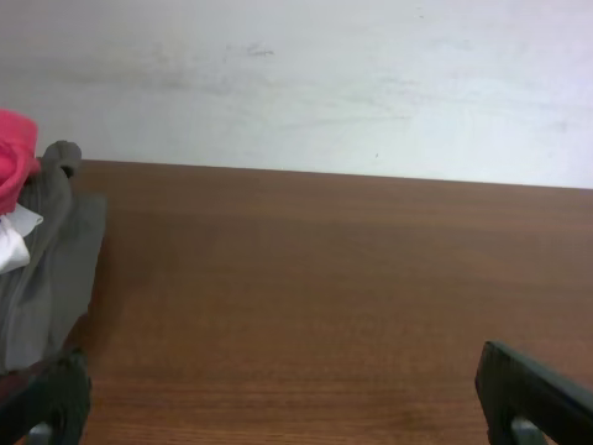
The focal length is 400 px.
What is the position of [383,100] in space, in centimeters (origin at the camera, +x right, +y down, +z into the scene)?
(12.4, -17.4, 57.7)

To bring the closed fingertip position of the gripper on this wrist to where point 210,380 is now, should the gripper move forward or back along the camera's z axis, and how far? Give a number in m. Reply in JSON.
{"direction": "forward", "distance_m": 0.191}

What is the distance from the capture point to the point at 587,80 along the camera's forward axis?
0.566 meters

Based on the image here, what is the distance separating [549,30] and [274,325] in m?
0.529

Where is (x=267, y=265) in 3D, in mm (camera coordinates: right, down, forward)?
(-30, 44, 410)

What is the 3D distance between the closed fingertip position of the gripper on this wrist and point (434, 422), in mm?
226

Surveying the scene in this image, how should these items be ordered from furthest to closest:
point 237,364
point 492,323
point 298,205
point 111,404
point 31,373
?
point 298,205, point 492,323, point 237,364, point 111,404, point 31,373

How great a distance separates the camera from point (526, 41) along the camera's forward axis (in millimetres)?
541

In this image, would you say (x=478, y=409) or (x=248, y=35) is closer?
(x=478, y=409)

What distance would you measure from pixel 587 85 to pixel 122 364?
674 millimetres

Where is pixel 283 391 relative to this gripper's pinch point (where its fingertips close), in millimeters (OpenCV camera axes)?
(-6, 86, 188)

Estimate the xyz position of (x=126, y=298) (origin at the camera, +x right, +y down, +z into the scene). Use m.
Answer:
(-0.151, 0.068, 0.352)

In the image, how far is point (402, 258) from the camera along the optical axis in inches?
17.32

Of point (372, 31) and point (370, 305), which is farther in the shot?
point (372, 31)

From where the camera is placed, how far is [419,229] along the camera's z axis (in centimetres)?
49.6

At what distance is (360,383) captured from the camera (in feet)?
0.964

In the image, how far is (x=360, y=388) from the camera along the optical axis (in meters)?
0.291

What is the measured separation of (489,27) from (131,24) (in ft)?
1.557

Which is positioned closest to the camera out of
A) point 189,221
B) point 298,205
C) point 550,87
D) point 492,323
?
point 492,323

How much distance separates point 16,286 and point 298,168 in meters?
0.430

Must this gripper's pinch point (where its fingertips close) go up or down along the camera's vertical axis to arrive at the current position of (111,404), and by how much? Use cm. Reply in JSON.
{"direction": "down", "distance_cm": 8.8}

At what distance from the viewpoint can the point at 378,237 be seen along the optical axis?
1.548ft

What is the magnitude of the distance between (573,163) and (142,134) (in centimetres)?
66.3

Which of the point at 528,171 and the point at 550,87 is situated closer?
the point at 550,87

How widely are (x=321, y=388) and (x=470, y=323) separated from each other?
0.156m

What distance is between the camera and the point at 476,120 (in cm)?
59.2

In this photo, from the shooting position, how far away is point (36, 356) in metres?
0.253
